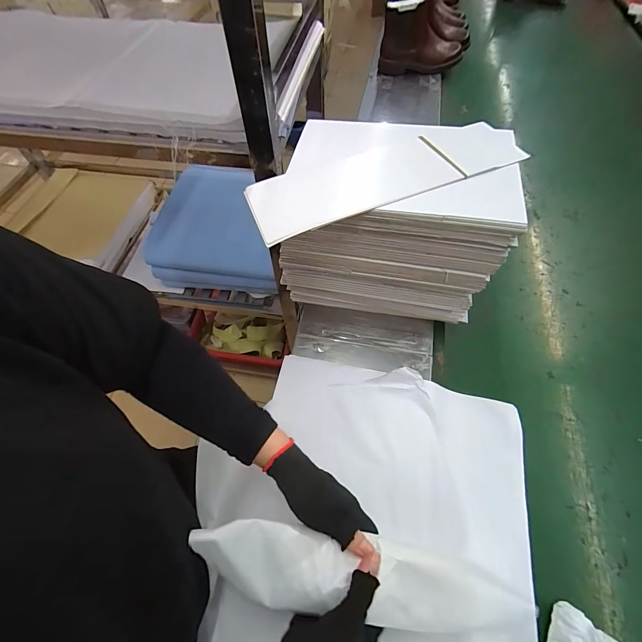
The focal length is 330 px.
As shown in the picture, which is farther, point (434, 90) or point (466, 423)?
point (434, 90)

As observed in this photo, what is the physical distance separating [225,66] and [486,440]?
0.85 m

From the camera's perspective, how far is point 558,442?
0.50m

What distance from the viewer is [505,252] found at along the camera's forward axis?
0.41m

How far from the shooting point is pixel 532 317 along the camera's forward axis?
612 millimetres

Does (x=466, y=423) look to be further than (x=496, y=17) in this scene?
No

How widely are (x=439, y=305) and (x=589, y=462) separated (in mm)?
314

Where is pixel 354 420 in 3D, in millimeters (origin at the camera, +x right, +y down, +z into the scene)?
(50, 149, 494)

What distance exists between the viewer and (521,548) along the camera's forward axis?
1.439 feet

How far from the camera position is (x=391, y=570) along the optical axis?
334 mm

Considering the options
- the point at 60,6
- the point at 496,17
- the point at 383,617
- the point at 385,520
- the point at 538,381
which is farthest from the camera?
the point at 496,17

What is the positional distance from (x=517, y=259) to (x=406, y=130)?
1.242ft

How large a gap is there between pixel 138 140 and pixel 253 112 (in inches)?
9.29

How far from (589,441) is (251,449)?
50.4 centimetres

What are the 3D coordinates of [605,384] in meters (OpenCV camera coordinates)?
(0.468, 0.104, 0.543)

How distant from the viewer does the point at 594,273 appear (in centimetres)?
69.4

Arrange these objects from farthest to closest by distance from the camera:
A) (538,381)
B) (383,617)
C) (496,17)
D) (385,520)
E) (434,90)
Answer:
1. (496,17)
2. (434,90)
3. (538,381)
4. (385,520)
5. (383,617)

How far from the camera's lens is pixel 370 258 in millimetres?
466

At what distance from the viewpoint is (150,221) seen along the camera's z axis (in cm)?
105.3

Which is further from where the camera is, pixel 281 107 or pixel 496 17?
pixel 496 17

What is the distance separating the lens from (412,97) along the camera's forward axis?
1.06 m

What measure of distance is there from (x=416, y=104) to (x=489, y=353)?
0.91m

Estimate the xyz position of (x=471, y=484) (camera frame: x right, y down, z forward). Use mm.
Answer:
(214, 232, 469)
